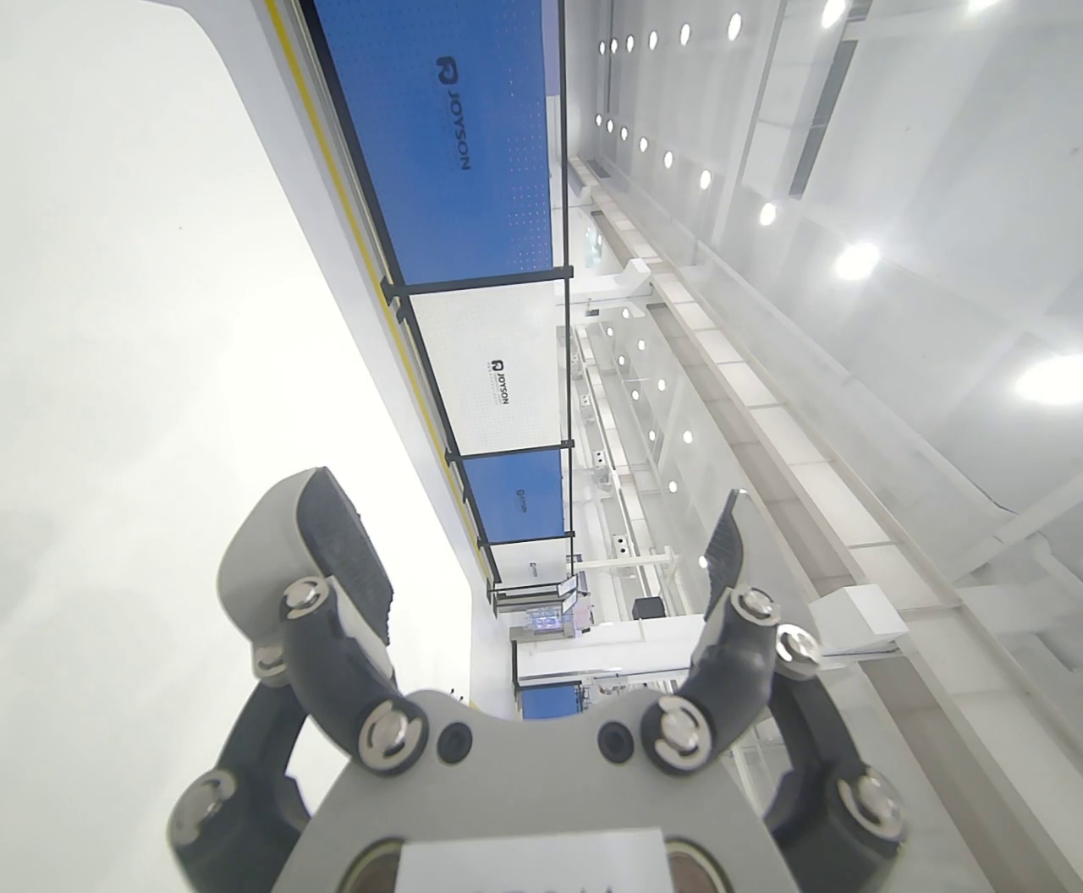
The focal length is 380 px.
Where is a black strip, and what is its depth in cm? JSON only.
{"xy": [554, 274], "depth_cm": 206.5}
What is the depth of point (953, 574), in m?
3.166
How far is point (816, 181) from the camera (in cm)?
352.9
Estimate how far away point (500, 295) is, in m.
2.129
